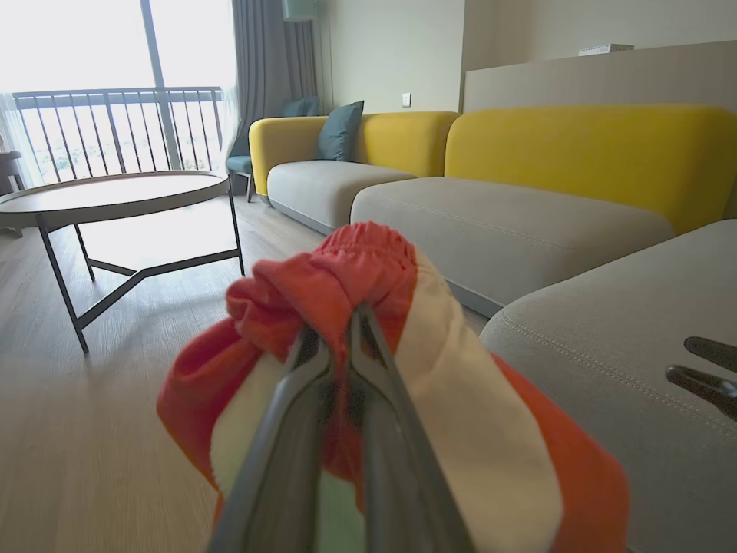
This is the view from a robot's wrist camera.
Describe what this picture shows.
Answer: A gripper holds a piece of red, cream and orange fabric in a living room with a yellow and grey sofa, a round table and a bright window with a railing.
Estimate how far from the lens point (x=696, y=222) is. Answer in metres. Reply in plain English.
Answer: Roughly 1.14 m.
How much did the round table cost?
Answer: The photo can't show that.
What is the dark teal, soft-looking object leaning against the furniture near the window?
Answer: It is a cushion.
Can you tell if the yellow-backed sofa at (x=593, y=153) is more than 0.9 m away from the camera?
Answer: Yes
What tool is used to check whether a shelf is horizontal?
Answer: A spirit level
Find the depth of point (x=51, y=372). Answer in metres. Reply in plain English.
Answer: I'd say 1.06 m.
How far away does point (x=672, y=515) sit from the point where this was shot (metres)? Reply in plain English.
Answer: Its depth is about 0.46 m.
